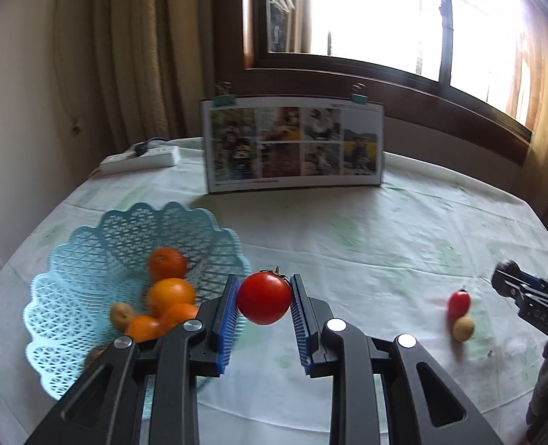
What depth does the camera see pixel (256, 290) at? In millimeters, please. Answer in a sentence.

The image puts pixel (256, 290) at a depth of 102 millimetres.

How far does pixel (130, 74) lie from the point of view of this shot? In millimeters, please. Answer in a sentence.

Looking through the camera, pixel (130, 74) is about 531 millimetres away.

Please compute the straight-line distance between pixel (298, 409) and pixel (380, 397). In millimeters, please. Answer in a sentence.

Pixel (380, 397) lies at a distance from pixel (298, 409) of about 64 millimetres.

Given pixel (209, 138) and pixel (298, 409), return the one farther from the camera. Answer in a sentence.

In terms of distance to the camera, between pixel (209, 138) and pixel (298, 409) the larger belongs to pixel (209, 138).

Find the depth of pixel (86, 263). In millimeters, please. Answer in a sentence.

From the lens, pixel (86, 263) is about 189 millimetres away.

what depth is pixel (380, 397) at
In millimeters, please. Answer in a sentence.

The distance between the camera and pixel (380, 397) comes out to 126 millimetres.

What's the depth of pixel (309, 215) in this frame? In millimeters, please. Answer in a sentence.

In camera coordinates, pixel (309, 215) has a depth of 306 millimetres.

